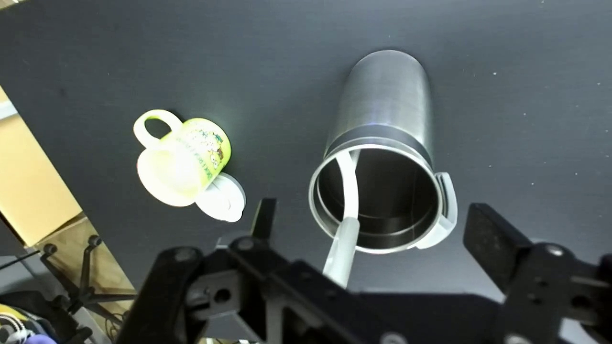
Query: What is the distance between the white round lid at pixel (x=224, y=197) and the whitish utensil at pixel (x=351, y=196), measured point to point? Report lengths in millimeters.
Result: 345
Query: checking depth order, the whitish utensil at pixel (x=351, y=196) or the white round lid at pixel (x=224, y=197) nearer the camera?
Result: whitish utensil
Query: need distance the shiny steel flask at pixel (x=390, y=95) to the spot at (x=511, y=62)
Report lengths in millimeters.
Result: 182
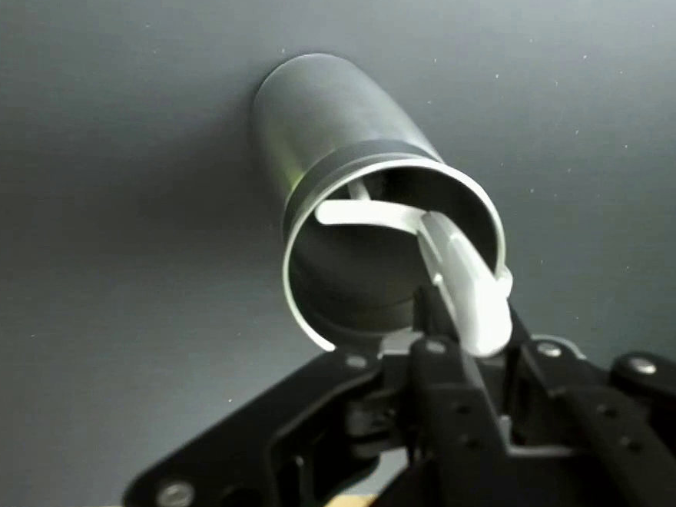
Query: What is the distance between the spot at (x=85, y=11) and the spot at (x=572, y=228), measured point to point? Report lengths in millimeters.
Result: 406
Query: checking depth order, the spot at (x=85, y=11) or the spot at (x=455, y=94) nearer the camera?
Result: spot at (x=85, y=11)
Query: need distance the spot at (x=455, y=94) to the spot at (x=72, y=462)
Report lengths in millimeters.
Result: 457
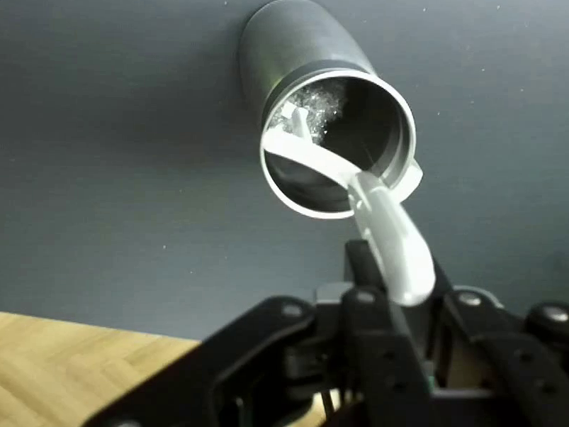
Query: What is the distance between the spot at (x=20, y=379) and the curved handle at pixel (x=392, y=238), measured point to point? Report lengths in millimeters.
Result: 1771
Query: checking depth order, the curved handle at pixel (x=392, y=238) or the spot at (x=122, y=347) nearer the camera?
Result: curved handle at pixel (x=392, y=238)
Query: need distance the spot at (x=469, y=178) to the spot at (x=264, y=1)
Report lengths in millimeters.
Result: 284
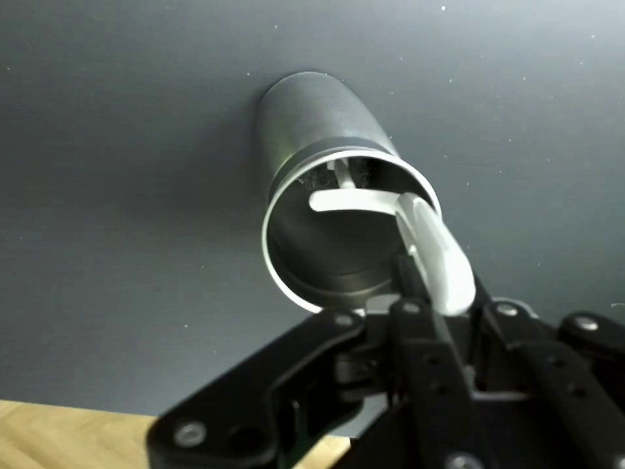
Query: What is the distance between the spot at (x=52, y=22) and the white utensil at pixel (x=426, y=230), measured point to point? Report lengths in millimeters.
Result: 356
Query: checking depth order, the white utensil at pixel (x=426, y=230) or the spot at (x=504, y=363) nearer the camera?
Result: spot at (x=504, y=363)
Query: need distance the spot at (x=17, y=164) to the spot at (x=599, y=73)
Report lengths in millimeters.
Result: 523
